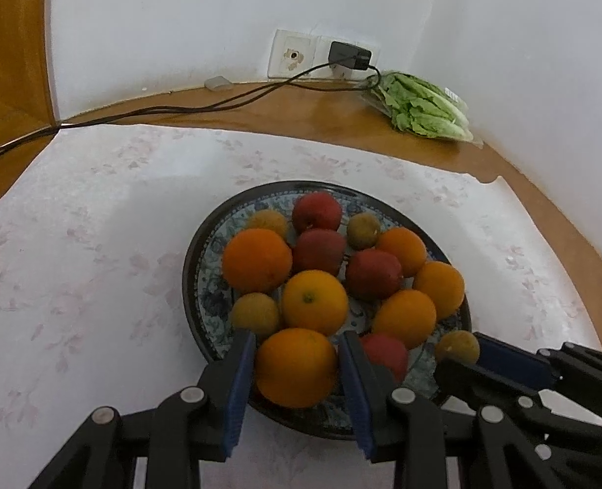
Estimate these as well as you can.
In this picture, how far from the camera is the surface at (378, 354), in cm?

12.3 cm from the camera.

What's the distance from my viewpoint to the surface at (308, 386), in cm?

Somewhere near 10.6 cm.

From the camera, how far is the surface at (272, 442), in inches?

About 4.5 in from the camera.

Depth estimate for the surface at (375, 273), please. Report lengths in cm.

Maybe 15.8 cm.

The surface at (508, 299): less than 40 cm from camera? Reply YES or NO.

YES

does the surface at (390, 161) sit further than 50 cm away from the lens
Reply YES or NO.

NO

